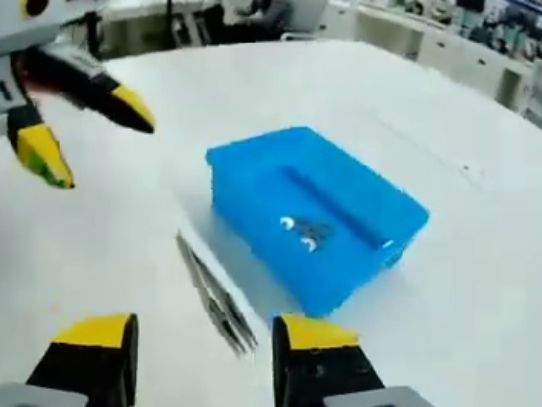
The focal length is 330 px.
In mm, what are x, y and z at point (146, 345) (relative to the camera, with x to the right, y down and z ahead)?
(-77, 95, 186)

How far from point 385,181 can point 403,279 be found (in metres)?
0.086

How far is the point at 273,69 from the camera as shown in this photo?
0.663 m

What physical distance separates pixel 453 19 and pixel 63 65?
18.328 feet

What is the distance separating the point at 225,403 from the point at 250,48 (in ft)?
2.781

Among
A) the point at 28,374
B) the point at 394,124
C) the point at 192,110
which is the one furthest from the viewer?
the point at 394,124

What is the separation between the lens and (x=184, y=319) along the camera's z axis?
207mm

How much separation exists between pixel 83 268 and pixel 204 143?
21.9 cm

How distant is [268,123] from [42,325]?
37.6 cm

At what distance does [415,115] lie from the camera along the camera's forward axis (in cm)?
55.9

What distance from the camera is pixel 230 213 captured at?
10.86 inches

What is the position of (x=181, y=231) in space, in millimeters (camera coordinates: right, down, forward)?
(-76, 25, 269)

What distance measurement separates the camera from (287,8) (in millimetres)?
2060

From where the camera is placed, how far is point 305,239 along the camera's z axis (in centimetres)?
27.5

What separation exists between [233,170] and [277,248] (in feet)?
0.332

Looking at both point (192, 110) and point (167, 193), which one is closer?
point (167, 193)

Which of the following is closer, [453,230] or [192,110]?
[453,230]

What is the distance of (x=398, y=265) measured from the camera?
0.270 metres

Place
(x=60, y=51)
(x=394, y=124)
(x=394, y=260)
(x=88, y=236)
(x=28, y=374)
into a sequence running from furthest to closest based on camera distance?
(x=394, y=124), (x=394, y=260), (x=88, y=236), (x=60, y=51), (x=28, y=374)

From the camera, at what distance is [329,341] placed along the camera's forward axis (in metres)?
0.091

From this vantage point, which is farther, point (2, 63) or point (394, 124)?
point (394, 124)

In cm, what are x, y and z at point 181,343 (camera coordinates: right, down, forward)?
(-5.5, 9.3, 19.3)

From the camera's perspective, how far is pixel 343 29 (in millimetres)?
2874
